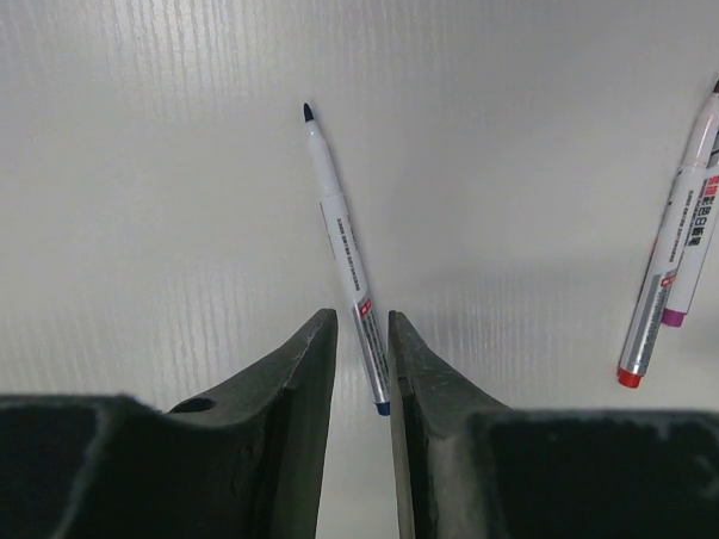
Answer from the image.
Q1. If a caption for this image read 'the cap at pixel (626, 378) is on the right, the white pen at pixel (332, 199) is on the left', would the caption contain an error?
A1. no

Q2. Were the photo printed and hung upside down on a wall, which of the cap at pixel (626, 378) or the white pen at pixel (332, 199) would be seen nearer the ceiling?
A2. the cap

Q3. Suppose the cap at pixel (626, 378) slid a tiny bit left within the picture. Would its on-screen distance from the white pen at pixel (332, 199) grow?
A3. no

